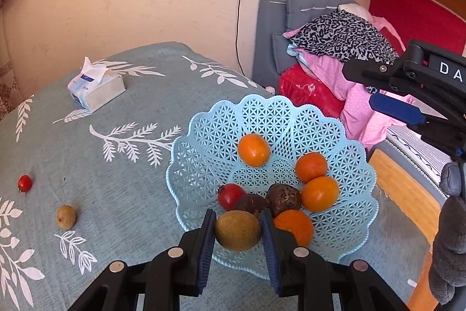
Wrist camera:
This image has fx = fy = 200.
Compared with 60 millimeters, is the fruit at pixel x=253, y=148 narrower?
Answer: Yep
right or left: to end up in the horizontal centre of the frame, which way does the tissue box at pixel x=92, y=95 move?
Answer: Right
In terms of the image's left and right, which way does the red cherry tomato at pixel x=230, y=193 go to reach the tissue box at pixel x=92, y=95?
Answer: Left
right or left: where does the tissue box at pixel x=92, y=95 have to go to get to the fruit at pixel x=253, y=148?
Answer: Right
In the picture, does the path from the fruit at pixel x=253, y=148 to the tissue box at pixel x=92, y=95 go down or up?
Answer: Up
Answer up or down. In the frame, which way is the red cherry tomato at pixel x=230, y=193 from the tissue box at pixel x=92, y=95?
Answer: Down
